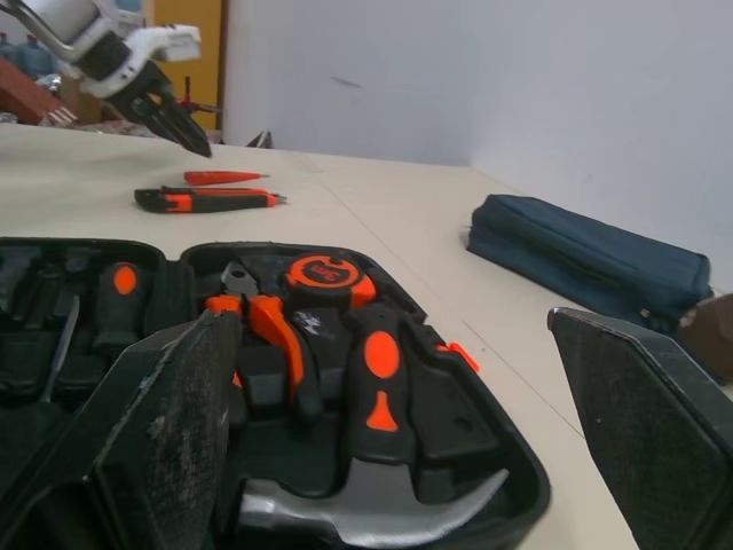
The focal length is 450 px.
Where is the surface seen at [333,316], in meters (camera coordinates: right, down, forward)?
(-0.022, 0.024, 0.272)

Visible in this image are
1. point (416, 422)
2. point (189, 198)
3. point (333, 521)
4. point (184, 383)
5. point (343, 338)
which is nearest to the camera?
point (184, 383)

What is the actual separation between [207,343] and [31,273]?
24.6cm

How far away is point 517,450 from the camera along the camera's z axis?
0.194 metres

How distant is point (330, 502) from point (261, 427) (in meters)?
0.054

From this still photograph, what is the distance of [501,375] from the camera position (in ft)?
0.956

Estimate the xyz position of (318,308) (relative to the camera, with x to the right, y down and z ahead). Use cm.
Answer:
(-3.1, 1.9, 27.8)

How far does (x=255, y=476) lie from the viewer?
17.6 centimetres

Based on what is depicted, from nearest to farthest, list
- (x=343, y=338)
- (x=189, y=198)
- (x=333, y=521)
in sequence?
1. (x=333, y=521)
2. (x=343, y=338)
3. (x=189, y=198)

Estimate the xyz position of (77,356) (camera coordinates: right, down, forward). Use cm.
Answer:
(-13.5, 3.7, 20.6)

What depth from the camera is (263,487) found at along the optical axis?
16.2cm

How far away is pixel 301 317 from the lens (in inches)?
10.40

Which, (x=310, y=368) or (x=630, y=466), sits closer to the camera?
(x=630, y=466)

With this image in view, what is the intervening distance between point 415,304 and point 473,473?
0.122 meters

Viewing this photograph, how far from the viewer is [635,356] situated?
70 mm

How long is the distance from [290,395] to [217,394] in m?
0.136

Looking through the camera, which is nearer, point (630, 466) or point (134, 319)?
point (630, 466)

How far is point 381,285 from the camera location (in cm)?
31.2

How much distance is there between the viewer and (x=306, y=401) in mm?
205

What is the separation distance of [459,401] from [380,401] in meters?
0.046

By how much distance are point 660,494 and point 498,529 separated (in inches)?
4.58

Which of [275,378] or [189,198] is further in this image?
[189,198]

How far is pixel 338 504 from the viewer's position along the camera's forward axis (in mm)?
161
